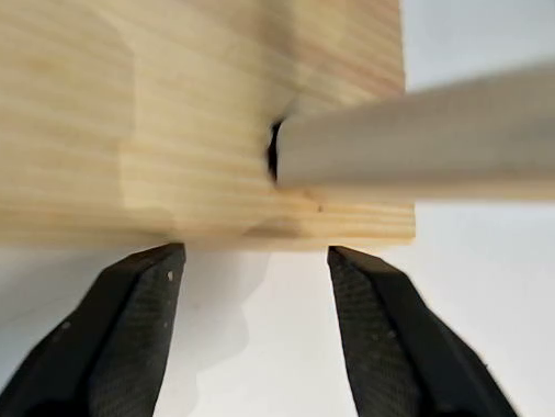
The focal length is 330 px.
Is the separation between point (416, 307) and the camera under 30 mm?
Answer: No.
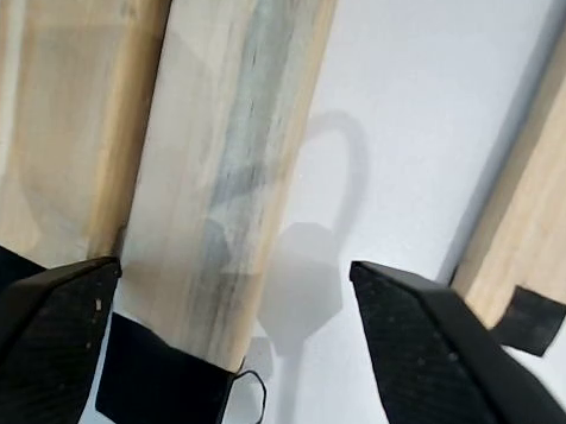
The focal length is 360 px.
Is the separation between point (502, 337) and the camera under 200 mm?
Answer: Yes.
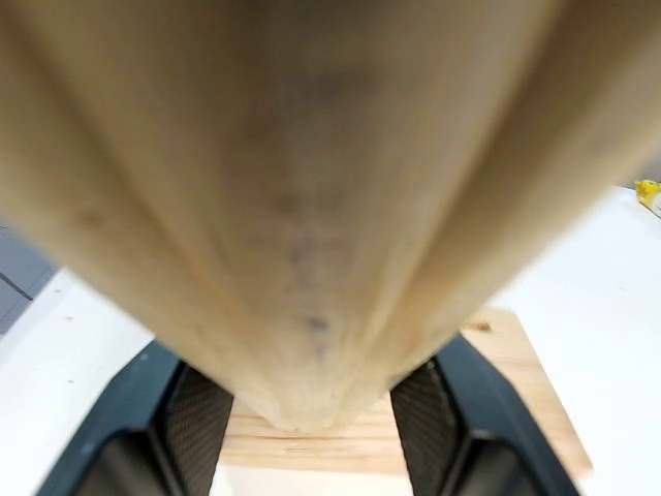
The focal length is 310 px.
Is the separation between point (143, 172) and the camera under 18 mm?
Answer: No.
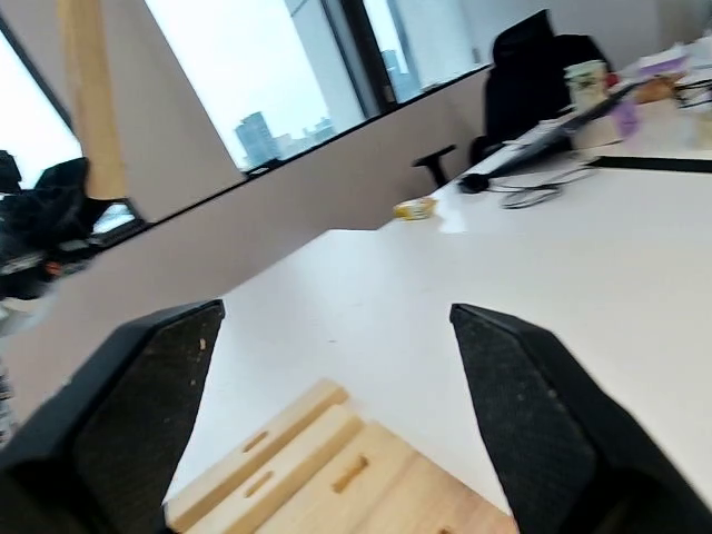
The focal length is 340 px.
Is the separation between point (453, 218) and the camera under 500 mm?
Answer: No.
